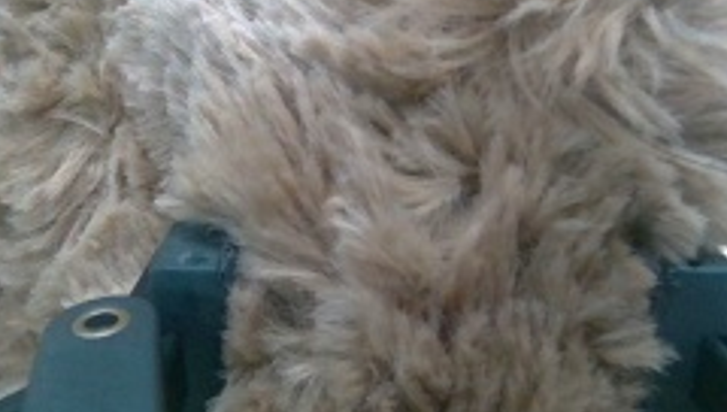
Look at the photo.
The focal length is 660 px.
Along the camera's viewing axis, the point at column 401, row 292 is 7.2 centimetres out.
